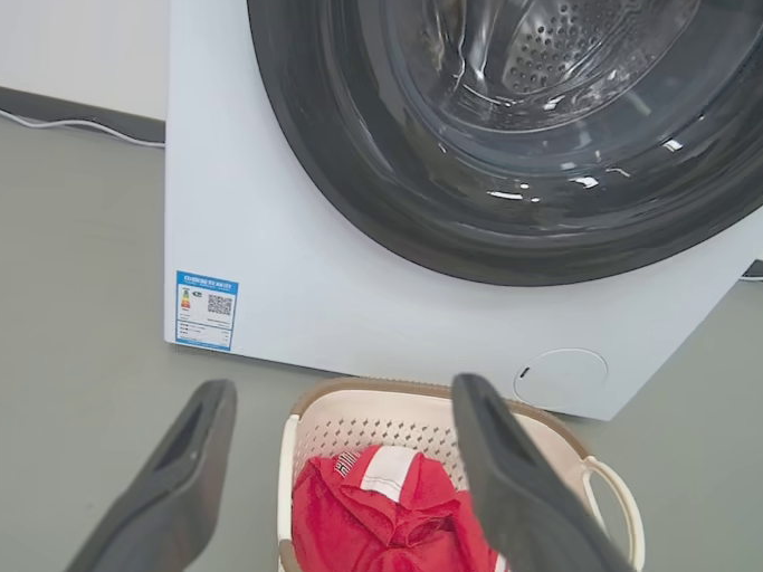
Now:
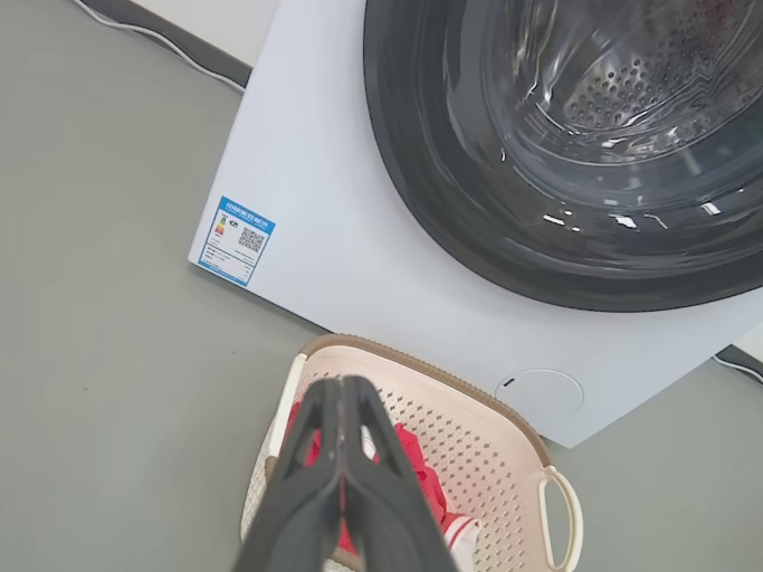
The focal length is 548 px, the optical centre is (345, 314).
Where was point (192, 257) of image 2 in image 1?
[168, 336]
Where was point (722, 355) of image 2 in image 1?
[749, 273]
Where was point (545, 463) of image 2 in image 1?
[582, 454]
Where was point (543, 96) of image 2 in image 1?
[474, 73]
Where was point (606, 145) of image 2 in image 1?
[548, 107]
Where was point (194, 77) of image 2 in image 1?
[132, 152]
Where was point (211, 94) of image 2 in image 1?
[148, 163]
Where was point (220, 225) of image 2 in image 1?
[185, 298]
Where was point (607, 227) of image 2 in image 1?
[565, 190]
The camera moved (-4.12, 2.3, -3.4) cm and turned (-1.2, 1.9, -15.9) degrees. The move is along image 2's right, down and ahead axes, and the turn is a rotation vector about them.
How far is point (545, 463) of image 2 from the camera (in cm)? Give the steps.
In image 1: (582, 454)
Lens distortion: small
Without the rotation = (582, 454) rotated by (1.2, -1.9, 15.9) degrees = (515, 496)
Disparity in y = 496 - 463 = 33 px
Pixels from centre = 496 - 314 = 182 px
Depth = (focal length · move down - pixels from centre · move ahead) / disparity = (548 · 2.3 - 182 · (-3.4)) / 33 = (1260.4 - (-618.8)) / 33 = 1879.2 / 33 = 56.9 cm
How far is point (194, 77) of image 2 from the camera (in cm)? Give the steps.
In image 1: (132, 152)
Lens distortion: small
Without the rotation = (132, 152) rotated by (1.2, -1.9, 15.9) degrees = (165, 82)
Disparity in x = 165 - 194 = -29 px
Pixels from centre = 165 - 345 = -180 px
Depth = (focal length · move right - pixels from centre · move ahead) / disparity = (548 · (-4.12) - (-180) · (-3.4)) / (-29) = (-2257.76 - 612) / (-29) = -2869.76 / (-29) = 99.0 cm
